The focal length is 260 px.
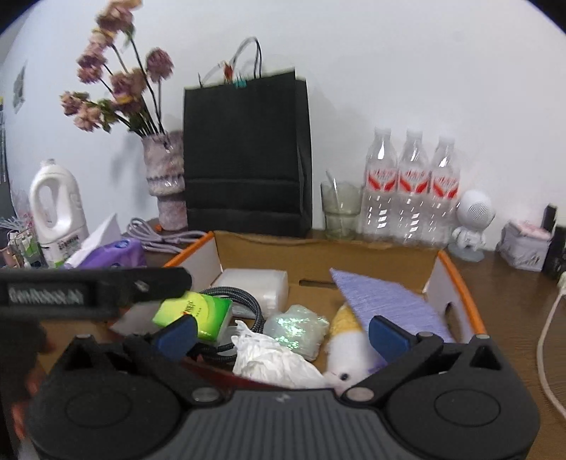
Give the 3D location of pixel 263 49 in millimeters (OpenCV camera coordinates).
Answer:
(-47, -452, 450)

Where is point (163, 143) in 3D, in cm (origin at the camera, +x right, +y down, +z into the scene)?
(-27.1, -24.9, 50.6)

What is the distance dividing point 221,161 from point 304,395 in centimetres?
49.4

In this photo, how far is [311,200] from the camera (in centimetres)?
55.7

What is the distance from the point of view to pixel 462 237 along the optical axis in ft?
1.451

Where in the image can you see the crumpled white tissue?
[272,357]

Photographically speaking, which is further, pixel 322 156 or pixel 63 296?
pixel 322 156

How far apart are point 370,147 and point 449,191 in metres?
0.173

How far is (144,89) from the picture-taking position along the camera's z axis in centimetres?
41.6

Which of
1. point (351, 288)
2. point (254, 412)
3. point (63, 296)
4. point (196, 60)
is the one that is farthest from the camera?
point (196, 60)

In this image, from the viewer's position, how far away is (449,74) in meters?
0.350

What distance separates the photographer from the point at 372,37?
1.214ft

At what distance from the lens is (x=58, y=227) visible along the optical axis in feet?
1.235

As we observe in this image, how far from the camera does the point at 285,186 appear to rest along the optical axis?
18.17 inches

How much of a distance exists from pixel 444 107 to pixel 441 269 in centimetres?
34.5

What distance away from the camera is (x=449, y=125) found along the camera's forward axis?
401mm

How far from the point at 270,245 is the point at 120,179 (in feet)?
2.365

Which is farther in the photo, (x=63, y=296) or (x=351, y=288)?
(x=351, y=288)
